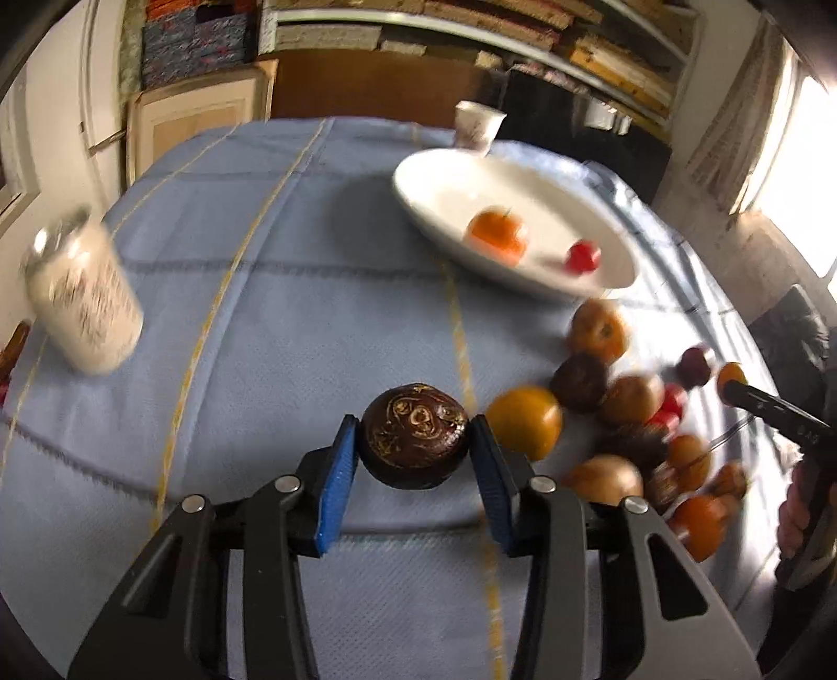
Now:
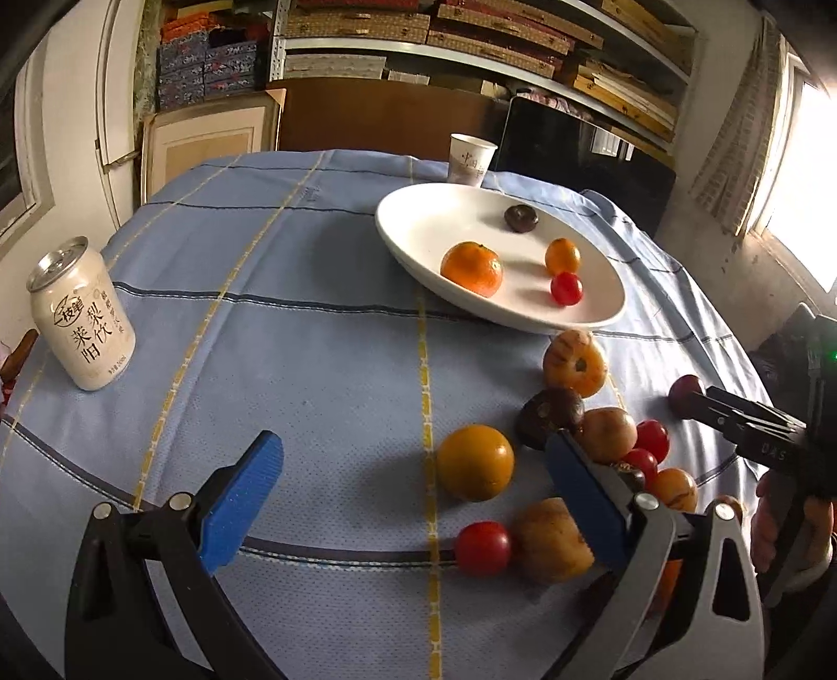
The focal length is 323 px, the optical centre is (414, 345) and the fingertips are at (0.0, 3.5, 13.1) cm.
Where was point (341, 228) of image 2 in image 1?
[354, 194]
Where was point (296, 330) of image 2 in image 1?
[320, 298]
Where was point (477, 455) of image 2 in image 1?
[530, 418]
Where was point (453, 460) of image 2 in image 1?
[505, 424]
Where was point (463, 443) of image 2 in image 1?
[514, 407]
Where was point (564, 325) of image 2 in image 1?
[584, 293]
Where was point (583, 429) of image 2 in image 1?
[616, 392]
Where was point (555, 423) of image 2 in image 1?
[589, 388]
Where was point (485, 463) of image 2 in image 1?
[538, 426]
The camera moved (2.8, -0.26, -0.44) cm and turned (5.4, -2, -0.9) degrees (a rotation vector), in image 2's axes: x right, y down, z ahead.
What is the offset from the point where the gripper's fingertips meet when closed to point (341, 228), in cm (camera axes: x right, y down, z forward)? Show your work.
Same point in image 1: (354, 194)
Lens distortion: small
Corrected for the turn = (354, 194) rotated by (-5.4, 2, 0.9) degrees = (370, 230)
Disparity in x = 370 - 341 = 29 px
Pixels from centre = 370 - 414 = -44 px
Depth = (focal length * move right - pixels from centre * move ahead) / disparity = (323 * 2.8 - (-44) * (-0.44)) / 29 = (904.4 - 19.36) / 29 = 885.04 / 29 = 30.5 cm
Right of the camera ≈ -7.3 cm
Down from the camera ≈ -11.8 cm
From the fingertips = (right, down, depth) - fingertips = (-7.3, -11.8, 30.5) - (0.0, 3.5, 13.1) = (-7.3, -15.3, 17.4) cm
Is that point where the fingertips would close? no
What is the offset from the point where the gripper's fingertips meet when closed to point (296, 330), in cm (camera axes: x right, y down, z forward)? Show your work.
Same point in image 1: (320, 298)
Lens distortion: too large to triangulate
Estimated depth ≈ 20.9 cm
Right of the camera ≈ -8.0 cm
Down from the camera ≈ -1.0 cm
From the fingertips = (right, down, depth) - fingertips = (-8.0, -1.0, 20.9) - (0.0, 3.5, 13.1) = (-8.0, -4.5, 7.8) cm
Is that point where the fingertips would close? no
